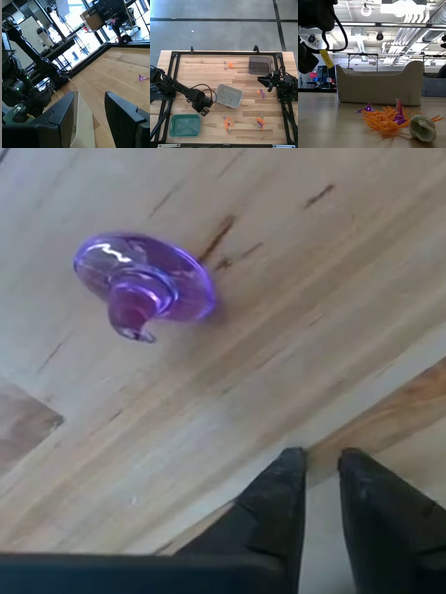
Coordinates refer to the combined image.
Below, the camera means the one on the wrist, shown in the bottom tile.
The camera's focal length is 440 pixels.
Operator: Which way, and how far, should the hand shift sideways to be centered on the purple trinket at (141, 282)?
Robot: Left by 3.4 cm
